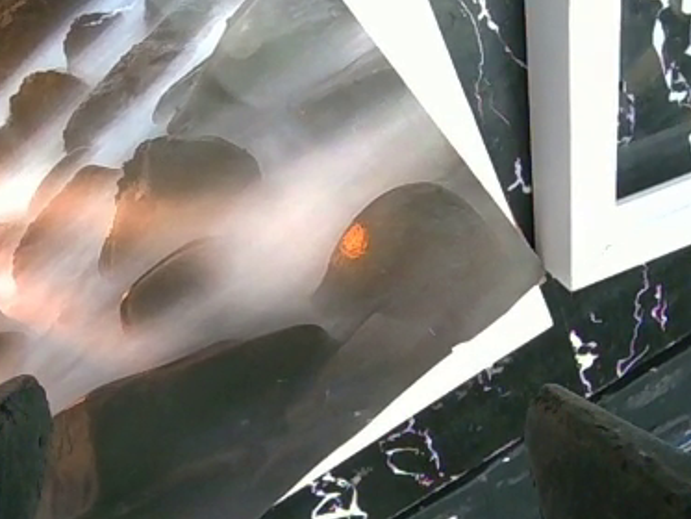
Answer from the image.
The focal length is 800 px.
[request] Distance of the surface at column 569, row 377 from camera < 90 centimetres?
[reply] Yes
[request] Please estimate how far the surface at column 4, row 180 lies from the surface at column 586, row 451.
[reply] It comes to 18.0 centimetres.
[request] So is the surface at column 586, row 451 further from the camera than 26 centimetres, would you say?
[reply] No
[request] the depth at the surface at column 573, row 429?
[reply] 12.5 centimetres, roughly.
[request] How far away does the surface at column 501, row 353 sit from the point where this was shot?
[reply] I'd estimate 33.8 centimetres.
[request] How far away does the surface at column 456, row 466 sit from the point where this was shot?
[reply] The depth is 36.9 centimetres.
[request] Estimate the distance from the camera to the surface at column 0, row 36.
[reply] It's about 20.9 centimetres away.
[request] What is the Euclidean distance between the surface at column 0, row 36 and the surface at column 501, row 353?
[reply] The distance is about 22.5 centimetres.
